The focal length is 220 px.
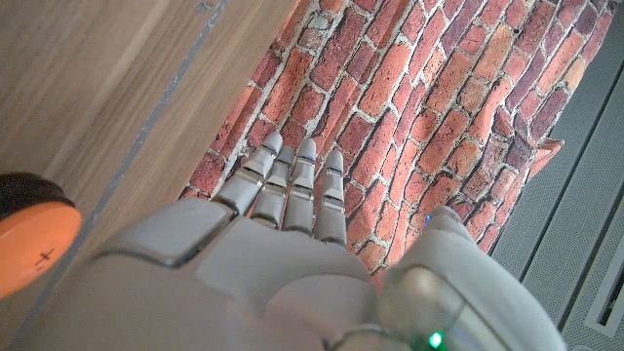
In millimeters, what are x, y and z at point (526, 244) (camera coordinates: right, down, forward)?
(1152, 308, 1181)

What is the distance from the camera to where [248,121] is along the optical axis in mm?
556

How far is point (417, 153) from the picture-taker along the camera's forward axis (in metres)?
0.659

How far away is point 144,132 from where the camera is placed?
0.264 meters

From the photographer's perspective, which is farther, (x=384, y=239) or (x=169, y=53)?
(x=384, y=239)

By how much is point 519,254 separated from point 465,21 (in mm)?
1184

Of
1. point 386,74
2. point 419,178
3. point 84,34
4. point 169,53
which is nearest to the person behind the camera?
point 84,34

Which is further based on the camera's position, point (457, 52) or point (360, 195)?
point (457, 52)

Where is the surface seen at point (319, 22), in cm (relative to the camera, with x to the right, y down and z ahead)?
(0.9, -36.6, 53.5)

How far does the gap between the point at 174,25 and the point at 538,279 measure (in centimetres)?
162.7

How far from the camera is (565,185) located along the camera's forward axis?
1.185m

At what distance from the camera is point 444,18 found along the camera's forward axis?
1.945 feet

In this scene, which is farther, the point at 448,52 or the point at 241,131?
the point at 448,52

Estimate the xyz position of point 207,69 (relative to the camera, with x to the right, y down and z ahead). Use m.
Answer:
(-0.162, -0.156, 0.322)

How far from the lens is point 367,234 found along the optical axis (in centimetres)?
59.4

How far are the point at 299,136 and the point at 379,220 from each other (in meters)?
0.302

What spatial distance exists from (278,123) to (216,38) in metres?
0.274

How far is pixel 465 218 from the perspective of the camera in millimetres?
645

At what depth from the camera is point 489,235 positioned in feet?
2.178

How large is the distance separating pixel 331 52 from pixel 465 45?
430mm

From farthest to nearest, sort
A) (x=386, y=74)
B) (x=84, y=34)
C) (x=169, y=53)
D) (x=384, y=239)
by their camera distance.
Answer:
(x=384, y=239)
(x=386, y=74)
(x=169, y=53)
(x=84, y=34)

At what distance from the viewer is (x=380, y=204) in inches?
23.45

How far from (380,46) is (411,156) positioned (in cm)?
29.7
